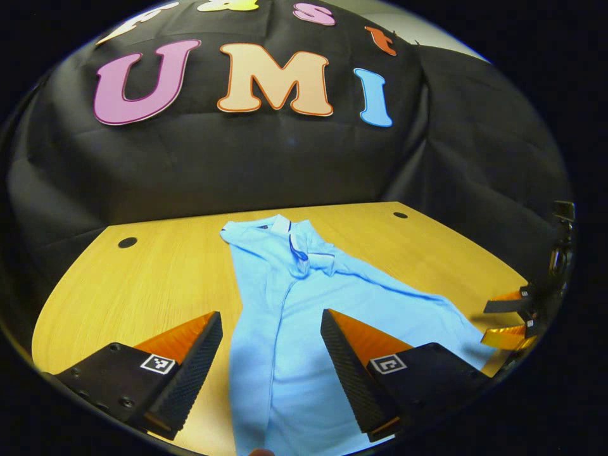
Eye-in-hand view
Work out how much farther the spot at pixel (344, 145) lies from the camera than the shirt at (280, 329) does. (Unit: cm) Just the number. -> 36.9
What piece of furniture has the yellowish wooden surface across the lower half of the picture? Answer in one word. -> Table
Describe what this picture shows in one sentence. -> A wide-angle view from a gripper shows a light blue garment lying on a wooden table, with a black cloth behind it decorated with colourful letters.
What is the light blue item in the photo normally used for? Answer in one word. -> Wearing
